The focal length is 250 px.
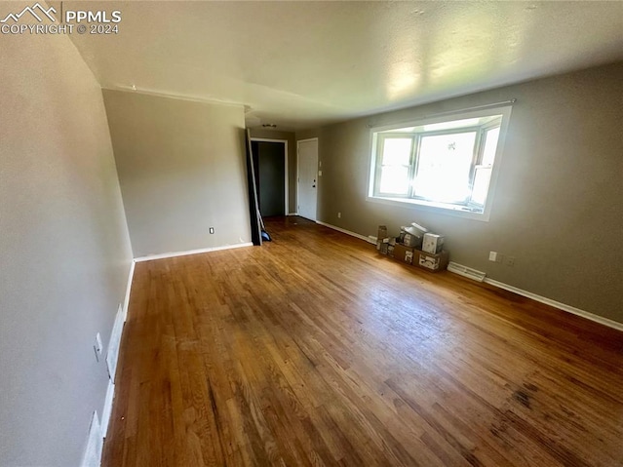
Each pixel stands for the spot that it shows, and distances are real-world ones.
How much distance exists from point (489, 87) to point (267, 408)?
12.4ft

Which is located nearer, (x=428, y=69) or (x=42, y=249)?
(x=42, y=249)

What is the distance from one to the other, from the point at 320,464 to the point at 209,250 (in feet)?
11.5

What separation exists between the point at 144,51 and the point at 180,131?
164 cm

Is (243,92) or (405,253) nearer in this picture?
(243,92)

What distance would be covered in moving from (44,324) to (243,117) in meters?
3.70

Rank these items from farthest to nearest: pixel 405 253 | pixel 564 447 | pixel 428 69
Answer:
1. pixel 405 253
2. pixel 428 69
3. pixel 564 447

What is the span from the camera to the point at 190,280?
123 inches

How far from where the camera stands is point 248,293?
9.26 feet

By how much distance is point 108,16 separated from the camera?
4.97 ft

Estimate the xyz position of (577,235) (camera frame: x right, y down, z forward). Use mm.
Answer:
(2598, 19, 2437)

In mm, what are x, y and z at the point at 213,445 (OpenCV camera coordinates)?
(-515, 1106, 1301)

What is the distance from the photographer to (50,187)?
3.70 feet

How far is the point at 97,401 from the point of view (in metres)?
1.33

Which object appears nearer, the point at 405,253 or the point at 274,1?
the point at 274,1

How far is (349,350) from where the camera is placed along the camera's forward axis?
1980 mm

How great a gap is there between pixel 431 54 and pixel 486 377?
2.46m

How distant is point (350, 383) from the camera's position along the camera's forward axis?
168 cm

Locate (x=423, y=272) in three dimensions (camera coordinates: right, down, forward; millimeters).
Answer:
(1560, 543, 3470)

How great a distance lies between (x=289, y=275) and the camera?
3.30m

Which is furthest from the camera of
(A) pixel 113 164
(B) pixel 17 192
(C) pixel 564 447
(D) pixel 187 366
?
(A) pixel 113 164

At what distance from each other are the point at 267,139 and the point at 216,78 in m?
3.89

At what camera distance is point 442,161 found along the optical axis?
12.8 feet
